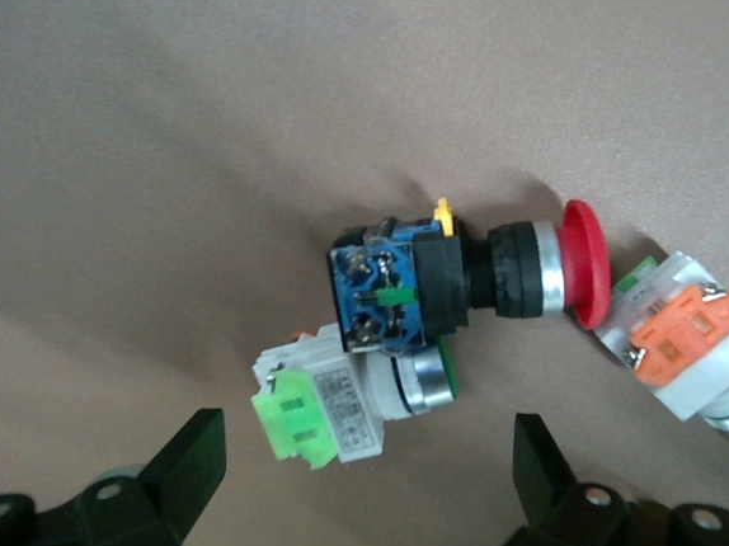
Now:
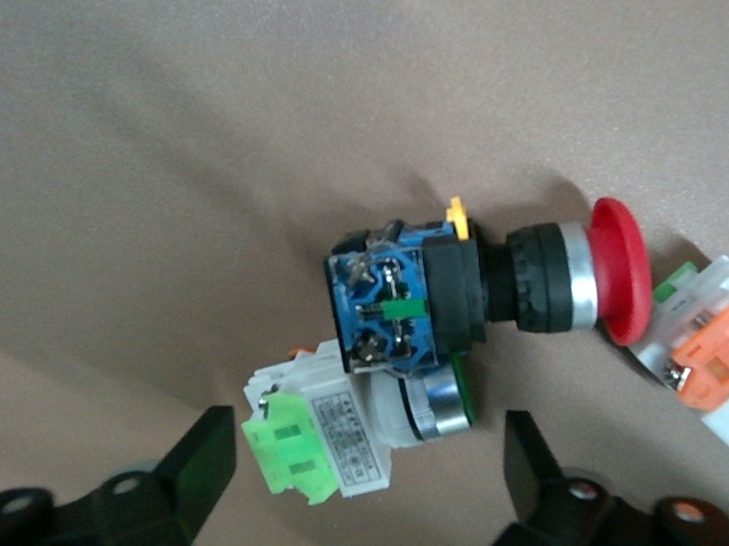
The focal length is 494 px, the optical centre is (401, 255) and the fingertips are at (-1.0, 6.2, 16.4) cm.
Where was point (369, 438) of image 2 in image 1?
[364, 410]
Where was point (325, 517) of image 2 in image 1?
[325, 481]
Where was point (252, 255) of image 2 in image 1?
[259, 247]
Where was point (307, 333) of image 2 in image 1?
[310, 316]
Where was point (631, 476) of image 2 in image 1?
[598, 448]
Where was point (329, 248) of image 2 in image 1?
[330, 241]
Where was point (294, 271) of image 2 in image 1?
[298, 261]
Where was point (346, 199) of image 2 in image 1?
[345, 198]
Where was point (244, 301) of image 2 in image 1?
[252, 288]
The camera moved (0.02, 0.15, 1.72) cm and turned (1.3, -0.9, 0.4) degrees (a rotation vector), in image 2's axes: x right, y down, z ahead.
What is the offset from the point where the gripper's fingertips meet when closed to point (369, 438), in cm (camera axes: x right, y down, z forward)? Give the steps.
Match in image 1: (364, 410)
Lens distortion: small
With the camera's turn undone = (364, 410) rotated by (-1.3, 0.9, -0.4) degrees = (373, 422)
Disparity in y = 422 − 438 = -16 px
Pixels from centre = 422 − 255 = 167 px
Depth = (focal length × move down − pixels from centre × move ahead) / disparity = (494 × 0.15 − 167 × 1.72) / (-16) = (74.1 − 287.24) / (-16) = -213.14 / (-16) = 13.3 cm
Right of the camera = (x − centre x) × depth / focal length = (369 − 401) × 13.3 / 494 = -0.9 cm
Down from the camera = (y − centre y) × depth / focal length = (438 − 255) × 13.3 / 494 = 4.9 cm
Offset = (right, down, depth) − fingertips = (-0.9, 4.9, 13.3) − (-1.0, 6.2, 16.4) = (0.1, -1.3, -3.1) cm
If I closed now, would that point be between the fingertips? maybe
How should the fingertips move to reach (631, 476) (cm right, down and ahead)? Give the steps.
Match in image 1: (598, 448)
Lens distortion: small
With the camera's turn undone = (598, 448) rotated by (-1.3, 0.9, -0.4) degrees = (610, 461)
Disparity in x = 610 − 631 = -21 px
Pixels from centre = 610 − 401 = 209 px
Depth = (focal length × move right − pixels from centre × move ahead) / disparity = (494 × 0.02 − 209 × 1.72) / (-21) = (9.88 − 359.48) / (-21) = -349.6 / (-21) = 16.6 cm
Right of the camera = (x − centre x) × depth / focal length = (631 − 401) × 16.6 / 494 = 7.7 cm
Down from the camera = (y − centre y) × depth / focal length = (476 − 255) × 16.6 / 494 = 7.4 cm
Offset = (right, down, depth) − fingertips = (7.7, 7.4, 16.6) − (-1.0, 6.2, 16.4) = (8.7, 1.2, 0.2) cm
If I closed now, would that point be between the fingertips? no
